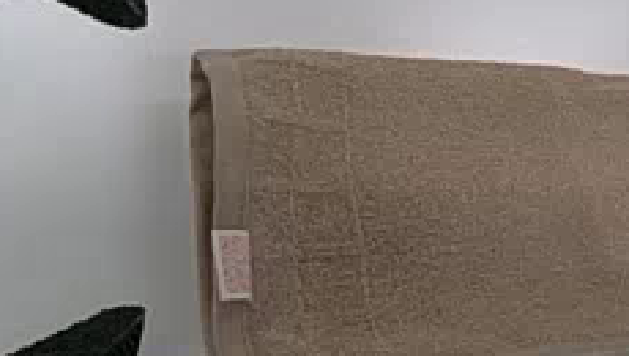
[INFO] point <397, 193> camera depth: 28.4 cm
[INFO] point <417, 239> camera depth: 27.8 cm
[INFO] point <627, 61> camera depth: 37.6 cm
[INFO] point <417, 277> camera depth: 27.4 cm
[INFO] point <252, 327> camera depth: 24.6 cm
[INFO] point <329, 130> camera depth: 29.2 cm
